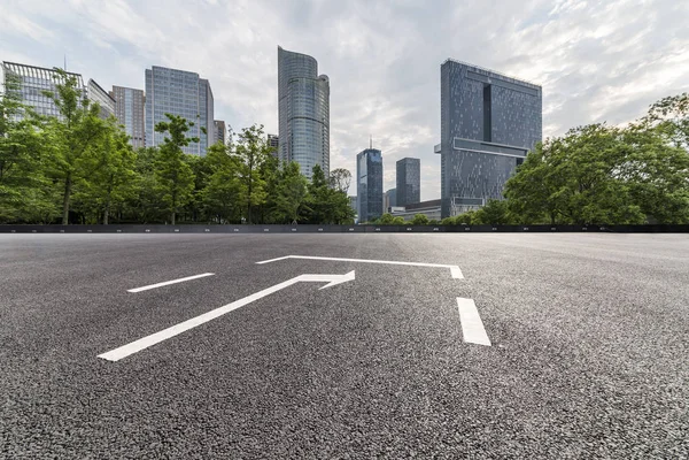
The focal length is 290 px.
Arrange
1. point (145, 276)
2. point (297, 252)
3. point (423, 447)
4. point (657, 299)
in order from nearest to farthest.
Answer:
point (423, 447), point (657, 299), point (145, 276), point (297, 252)

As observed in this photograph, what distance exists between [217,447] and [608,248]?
1189 cm

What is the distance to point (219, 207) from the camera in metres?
43.2

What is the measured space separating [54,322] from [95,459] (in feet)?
6.47

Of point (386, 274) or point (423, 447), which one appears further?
point (386, 274)

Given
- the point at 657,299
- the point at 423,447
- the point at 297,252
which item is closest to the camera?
the point at 423,447

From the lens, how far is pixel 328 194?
49.8 metres

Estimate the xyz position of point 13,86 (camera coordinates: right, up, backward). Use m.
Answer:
(-31.66, 13.66, -27.73)

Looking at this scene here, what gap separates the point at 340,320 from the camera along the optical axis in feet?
7.72

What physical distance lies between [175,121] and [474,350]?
40.6 metres

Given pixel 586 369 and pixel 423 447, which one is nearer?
pixel 423 447

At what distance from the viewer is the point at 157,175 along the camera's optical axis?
34500mm

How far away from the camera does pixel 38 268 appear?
4.81 m

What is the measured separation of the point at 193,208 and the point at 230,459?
5078cm

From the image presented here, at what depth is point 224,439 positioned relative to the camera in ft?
3.31

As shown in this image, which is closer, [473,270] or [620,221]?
[473,270]

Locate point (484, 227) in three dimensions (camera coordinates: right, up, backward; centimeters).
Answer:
(1463, 30, -3042)

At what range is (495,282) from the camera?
3875 millimetres

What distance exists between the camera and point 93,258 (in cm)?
618

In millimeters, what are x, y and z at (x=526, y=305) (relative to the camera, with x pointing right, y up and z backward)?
(1764, -729, -2812)

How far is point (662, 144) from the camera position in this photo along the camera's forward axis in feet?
100

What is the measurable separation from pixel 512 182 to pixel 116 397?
4544 cm

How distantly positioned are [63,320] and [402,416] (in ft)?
8.93
